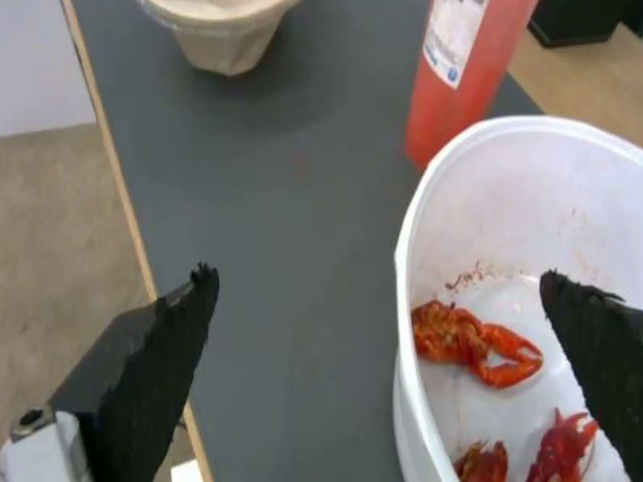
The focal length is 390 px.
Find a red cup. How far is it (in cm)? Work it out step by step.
Location: (462, 64)
Edge pixels: (420, 52), (498, 87)
Span in pixels = sqrt((498 - 420)^2 + (87 - 52)^2) = 85 px
True span ≈ 6.0 cm
Distance = focal length * true span / span in pixels = 390 * 6.0 / 85 = 27.5 cm
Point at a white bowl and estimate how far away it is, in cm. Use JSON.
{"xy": [576, 201], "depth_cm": 25.5}
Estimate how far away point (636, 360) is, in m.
0.086
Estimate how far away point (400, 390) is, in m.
0.200
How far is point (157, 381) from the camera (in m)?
0.087
